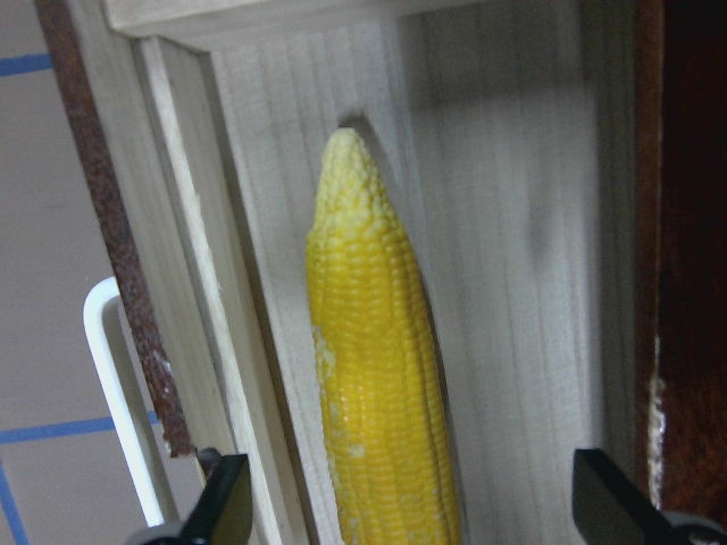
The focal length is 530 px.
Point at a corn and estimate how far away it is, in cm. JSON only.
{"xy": [381, 376], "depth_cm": 18.5}
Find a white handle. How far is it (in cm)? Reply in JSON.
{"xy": [115, 387], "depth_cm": 19.8}
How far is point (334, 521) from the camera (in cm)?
25.2
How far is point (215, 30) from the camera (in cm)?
17.4
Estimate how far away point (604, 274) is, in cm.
22.2
